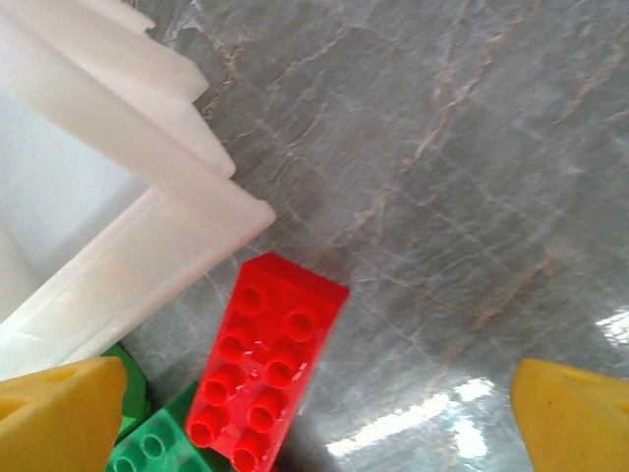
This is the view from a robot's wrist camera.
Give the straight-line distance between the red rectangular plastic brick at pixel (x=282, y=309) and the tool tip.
~2.4 cm

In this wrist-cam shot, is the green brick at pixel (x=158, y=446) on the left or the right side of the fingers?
left

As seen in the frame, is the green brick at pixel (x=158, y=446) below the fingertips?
yes

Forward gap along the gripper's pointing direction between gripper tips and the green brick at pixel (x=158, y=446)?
~1.5 cm

